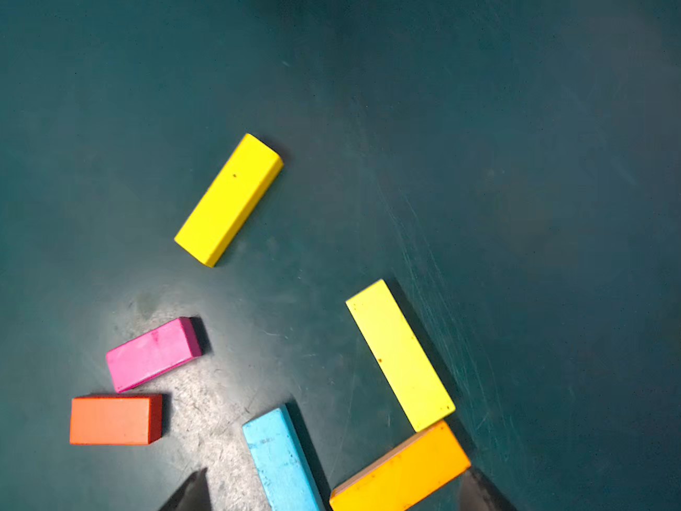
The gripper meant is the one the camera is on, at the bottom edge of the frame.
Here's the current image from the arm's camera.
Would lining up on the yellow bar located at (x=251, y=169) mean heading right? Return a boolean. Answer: False
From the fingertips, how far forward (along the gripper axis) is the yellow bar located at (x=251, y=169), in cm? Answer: 20.7
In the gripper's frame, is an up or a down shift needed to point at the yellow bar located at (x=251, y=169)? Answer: up
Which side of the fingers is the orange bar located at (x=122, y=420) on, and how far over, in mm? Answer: left by 144
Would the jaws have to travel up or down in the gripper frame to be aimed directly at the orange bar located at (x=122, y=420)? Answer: down
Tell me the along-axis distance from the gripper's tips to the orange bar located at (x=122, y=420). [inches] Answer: 4.9
